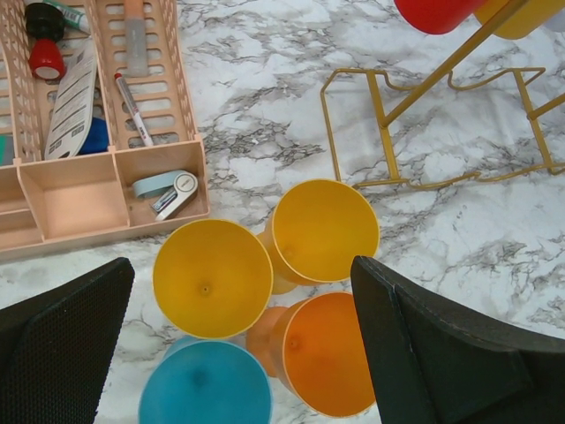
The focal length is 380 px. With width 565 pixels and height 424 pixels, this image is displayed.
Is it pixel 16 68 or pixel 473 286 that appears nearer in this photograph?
pixel 16 68

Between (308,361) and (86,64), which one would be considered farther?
(86,64)

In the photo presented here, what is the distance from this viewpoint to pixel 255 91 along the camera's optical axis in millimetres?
500

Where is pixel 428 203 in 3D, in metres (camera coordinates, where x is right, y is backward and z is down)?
(0.193, -0.519, -0.011)

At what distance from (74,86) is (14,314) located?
38.8 centimetres

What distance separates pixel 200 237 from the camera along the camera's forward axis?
0.953ft

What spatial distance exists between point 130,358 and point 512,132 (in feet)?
1.983

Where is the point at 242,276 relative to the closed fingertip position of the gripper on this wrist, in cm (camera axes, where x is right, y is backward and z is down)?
(-1.8, -17.4, 3.4)

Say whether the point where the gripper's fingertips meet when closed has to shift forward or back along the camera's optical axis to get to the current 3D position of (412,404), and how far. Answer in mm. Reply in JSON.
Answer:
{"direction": "back", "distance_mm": 53}

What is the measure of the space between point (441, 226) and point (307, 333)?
25.4cm

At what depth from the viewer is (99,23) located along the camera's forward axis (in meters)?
0.459

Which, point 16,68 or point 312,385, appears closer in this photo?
point 312,385

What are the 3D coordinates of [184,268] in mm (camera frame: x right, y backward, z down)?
(-84, -322, 48)

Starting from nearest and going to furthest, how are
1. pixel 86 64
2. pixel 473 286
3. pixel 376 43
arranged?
pixel 86 64 < pixel 473 286 < pixel 376 43

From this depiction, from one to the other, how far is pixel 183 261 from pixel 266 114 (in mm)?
254

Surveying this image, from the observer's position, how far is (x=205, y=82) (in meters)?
0.485

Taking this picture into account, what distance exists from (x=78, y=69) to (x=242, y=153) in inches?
8.08

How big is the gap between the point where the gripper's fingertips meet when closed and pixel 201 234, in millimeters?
146

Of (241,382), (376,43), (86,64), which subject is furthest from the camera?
(376,43)

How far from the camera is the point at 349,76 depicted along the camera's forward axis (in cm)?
54.4

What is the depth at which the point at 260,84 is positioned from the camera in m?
0.504

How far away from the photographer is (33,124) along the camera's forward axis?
0.389 metres

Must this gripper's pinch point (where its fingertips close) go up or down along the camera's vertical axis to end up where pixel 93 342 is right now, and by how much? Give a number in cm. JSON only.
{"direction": "down", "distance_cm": 1.8}

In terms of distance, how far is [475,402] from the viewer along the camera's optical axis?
6.8cm

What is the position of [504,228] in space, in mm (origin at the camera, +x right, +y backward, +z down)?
(303, -539, 22)

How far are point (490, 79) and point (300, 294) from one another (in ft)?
1.460

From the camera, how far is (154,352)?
38.4cm
